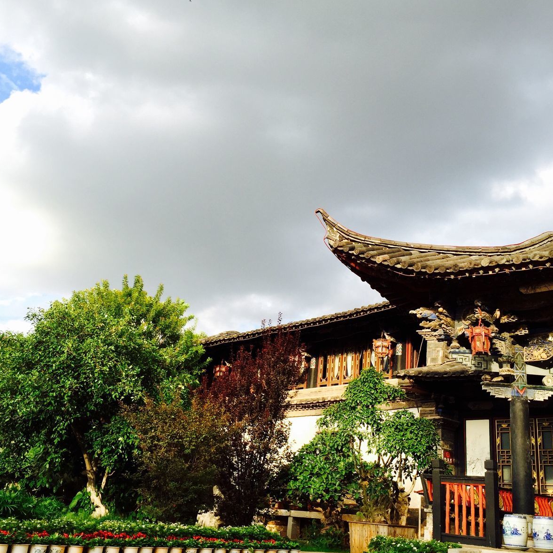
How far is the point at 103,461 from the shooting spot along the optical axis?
1282cm

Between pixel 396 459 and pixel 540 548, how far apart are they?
573 centimetres

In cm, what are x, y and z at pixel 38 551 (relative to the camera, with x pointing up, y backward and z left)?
(-370, -803, 320)

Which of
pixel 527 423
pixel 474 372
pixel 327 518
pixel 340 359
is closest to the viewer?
pixel 527 423

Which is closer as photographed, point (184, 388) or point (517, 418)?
point (517, 418)

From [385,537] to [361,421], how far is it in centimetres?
321

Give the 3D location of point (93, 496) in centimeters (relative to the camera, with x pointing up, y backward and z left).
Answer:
(-494, -1334, 410)

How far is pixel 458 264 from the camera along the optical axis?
8079mm

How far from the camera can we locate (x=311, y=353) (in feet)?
59.5

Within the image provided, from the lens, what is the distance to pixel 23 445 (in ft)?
44.8

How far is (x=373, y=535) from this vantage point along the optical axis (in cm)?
1066

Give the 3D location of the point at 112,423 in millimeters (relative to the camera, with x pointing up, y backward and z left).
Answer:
(-3208, -13019, 3583)

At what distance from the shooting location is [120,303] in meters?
19.2

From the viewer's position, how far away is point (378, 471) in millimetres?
11710

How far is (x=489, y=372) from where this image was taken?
27.1ft

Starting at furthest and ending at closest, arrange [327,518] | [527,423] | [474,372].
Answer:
[327,518], [474,372], [527,423]

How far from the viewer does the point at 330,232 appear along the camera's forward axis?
29.9 feet

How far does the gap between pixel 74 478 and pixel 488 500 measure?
10.6 metres

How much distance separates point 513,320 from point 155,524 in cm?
654

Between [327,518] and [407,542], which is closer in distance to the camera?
[407,542]

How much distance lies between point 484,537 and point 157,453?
18.8 ft

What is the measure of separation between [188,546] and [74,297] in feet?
36.0
